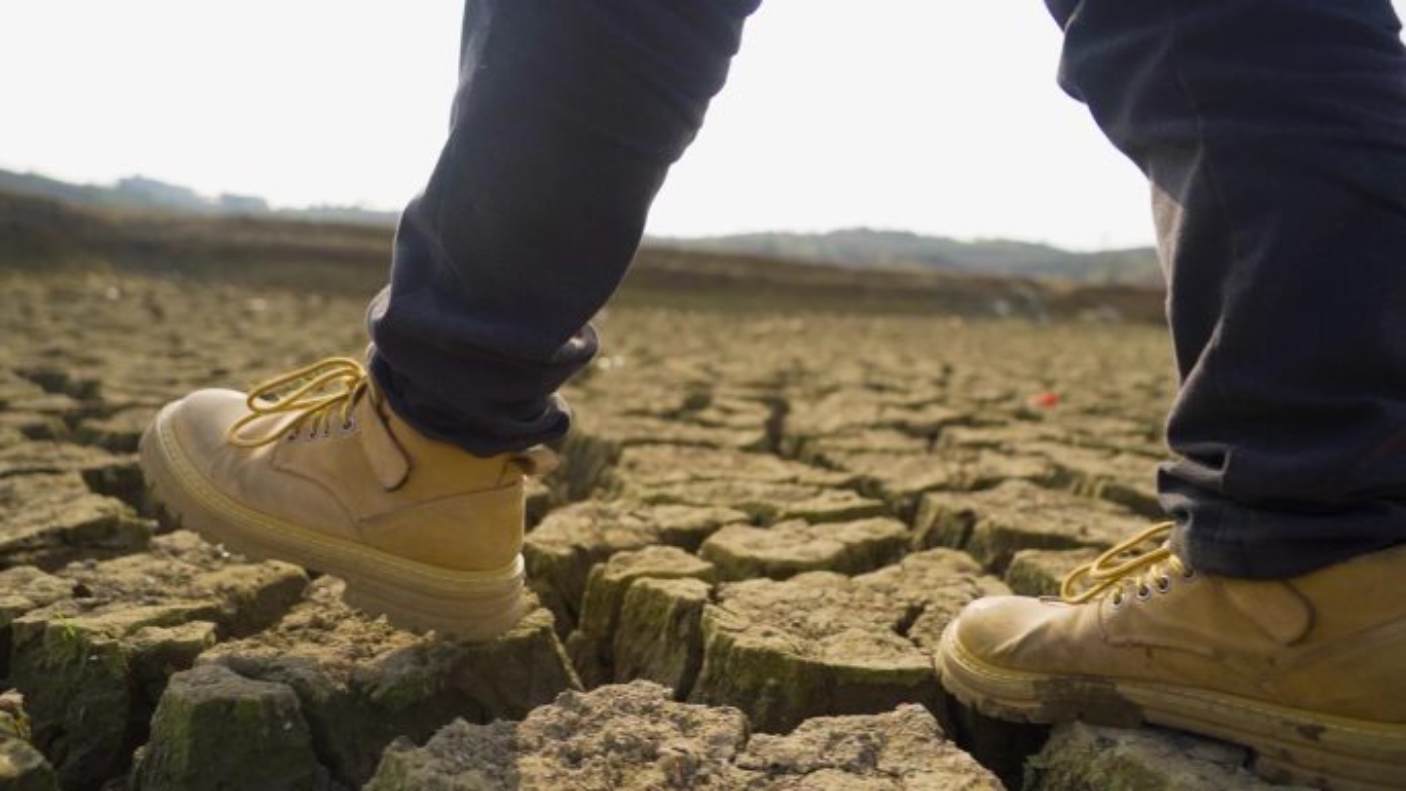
The true length of the yellow work boot at [348, 498], not its pixel size, is 28 centimetres.
The maximum extent of the boot sole at [336, 555] is roughly 29 centimetres.
The real-world width of the yellow work boot at [348, 498] is close to 13 centimetres.
